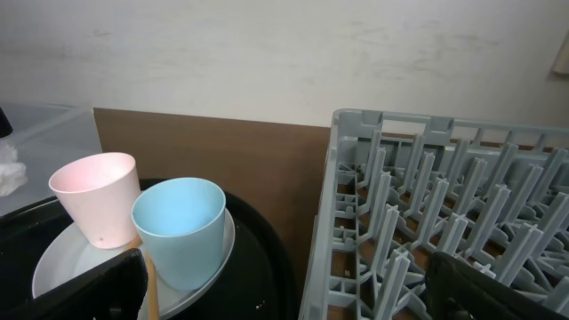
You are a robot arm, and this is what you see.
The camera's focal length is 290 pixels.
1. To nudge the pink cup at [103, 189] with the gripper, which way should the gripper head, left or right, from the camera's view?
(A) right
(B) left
(B) left
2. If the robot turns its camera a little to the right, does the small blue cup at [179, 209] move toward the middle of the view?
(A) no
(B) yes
(A) no
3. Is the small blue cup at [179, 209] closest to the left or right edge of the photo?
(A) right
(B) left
(B) left
